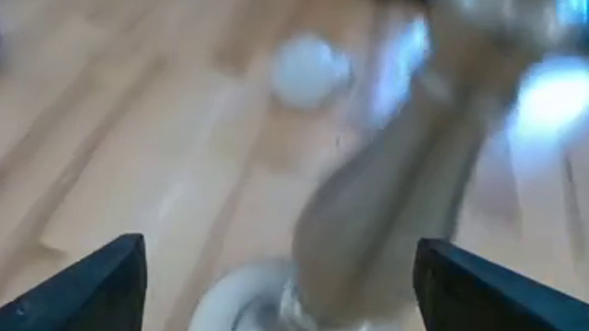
Q1. Tell me: pixel x=333, y=55 or pixel x=227, y=310, which is nearer the camera?
A1. pixel x=227, y=310

Q2. Pixel x=148, y=38 vs pixel x=23, y=268, which is nearer the lens?
A2. pixel x=23, y=268

Q3. Let me know the depth of pixel x=523, y=207.
A3. approx. 51.0 centimetres

Q4. Depth-wise, how much farther is pixel x=111, y=33 than pixel x=225, y=262?
A4. approx. 15.6 centimetres

Q5. In three-dimensional space, how far apart are pixel x=333, y=55 and pixel x=523, y=207?
A5. approx. 24.9 centimetres

Q6. what's the real distance pixel x=225, y=262 to pixel x=111, y=33
A6. approx. 29.5 centimetres

